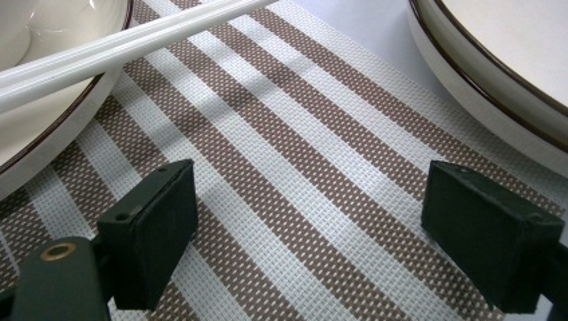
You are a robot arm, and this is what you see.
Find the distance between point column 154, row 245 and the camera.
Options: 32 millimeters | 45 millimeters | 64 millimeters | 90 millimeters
64 millimeters
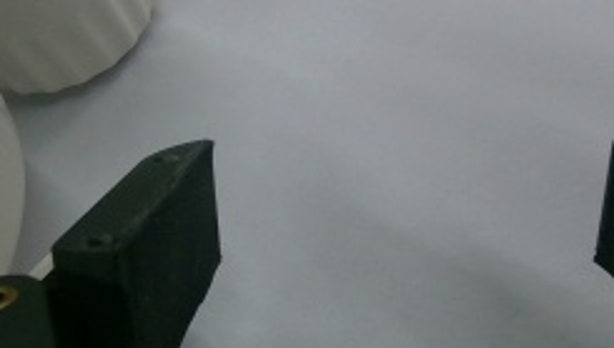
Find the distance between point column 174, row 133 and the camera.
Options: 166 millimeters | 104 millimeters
166 millimeters
